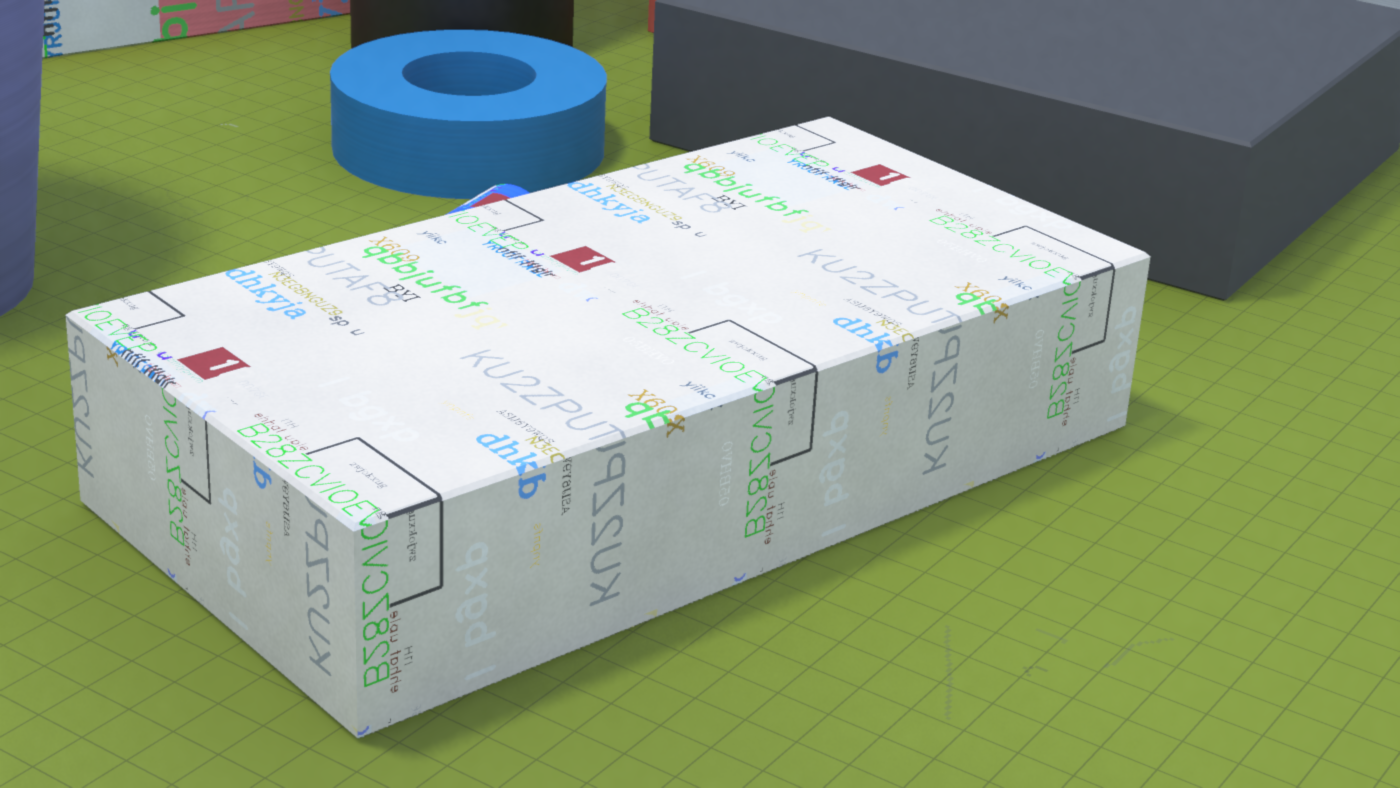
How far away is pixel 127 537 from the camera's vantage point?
390 millimetres

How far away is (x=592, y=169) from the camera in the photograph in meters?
0.553

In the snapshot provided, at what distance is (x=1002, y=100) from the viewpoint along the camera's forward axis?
1.691ft

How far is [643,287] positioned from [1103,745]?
0.373 feet

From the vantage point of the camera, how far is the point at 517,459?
1.140ft

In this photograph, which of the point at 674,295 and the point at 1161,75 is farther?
the point at 1161,75

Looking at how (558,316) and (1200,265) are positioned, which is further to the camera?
(1200,265)

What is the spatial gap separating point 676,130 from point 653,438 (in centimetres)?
21.8

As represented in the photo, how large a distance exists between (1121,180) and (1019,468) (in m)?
0.103

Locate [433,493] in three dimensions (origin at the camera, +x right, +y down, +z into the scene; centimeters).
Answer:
(-3.9, 1.4, 33.7)

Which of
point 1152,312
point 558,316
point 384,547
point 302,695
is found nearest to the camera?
point 384,547

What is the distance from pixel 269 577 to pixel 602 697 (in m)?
0.054

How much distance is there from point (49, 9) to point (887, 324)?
0.298 meters

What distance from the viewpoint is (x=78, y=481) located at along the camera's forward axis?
409 mm

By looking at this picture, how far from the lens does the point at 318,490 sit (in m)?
0.336

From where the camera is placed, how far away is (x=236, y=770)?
1.104 feet

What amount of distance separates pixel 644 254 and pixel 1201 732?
131 millimetres

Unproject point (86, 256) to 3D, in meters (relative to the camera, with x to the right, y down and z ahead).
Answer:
(-0.131, -0.029, 0.495)

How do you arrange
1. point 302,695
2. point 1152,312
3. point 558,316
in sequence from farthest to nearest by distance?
point 1152,312 > point 558,316 > point 302,695

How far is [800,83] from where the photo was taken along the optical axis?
0.543 metres

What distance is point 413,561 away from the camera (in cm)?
33.8

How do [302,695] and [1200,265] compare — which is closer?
[302,695]

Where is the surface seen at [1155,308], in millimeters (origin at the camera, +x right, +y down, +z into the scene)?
(98, -18, 499)
